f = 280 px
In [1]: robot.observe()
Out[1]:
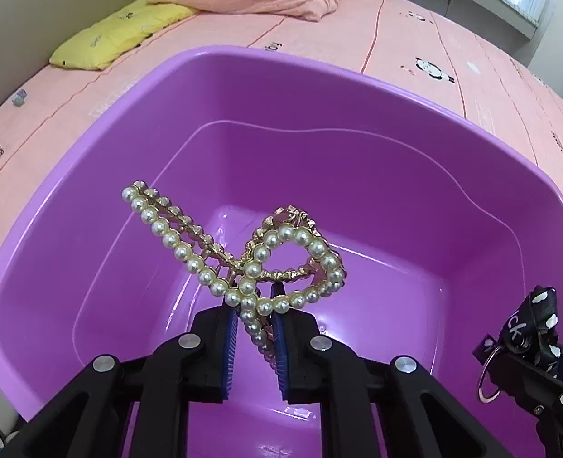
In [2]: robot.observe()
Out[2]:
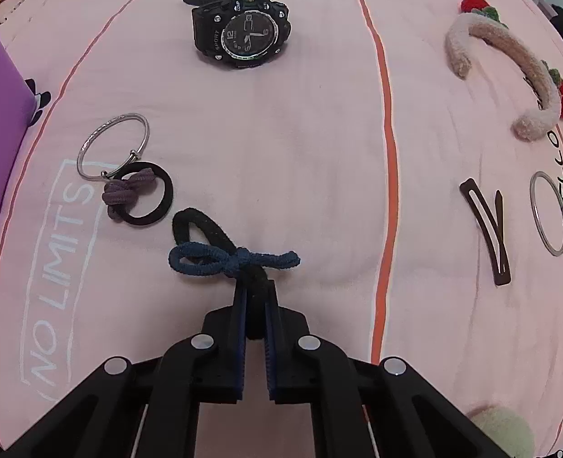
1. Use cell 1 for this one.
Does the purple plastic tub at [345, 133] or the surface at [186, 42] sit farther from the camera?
the surface at [186, 42]
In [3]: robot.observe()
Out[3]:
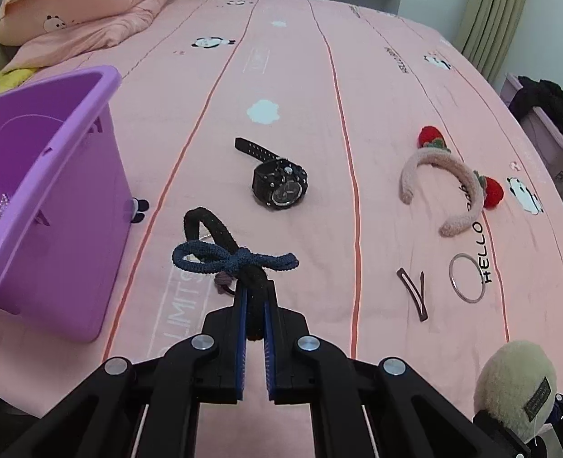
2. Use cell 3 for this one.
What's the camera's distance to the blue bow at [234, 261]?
roughly 11.6 cm
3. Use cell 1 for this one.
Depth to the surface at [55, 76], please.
roughly 44.0 cm
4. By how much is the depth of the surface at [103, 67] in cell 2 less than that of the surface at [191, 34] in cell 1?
38.3 cm
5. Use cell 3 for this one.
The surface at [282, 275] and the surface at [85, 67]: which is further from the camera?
the surface at [85, 67]
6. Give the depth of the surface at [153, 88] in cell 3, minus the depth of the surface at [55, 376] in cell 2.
38.6 cm
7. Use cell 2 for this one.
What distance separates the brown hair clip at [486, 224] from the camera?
roughly 14.4 cm
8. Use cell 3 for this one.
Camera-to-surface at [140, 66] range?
roughly 55.2 cm
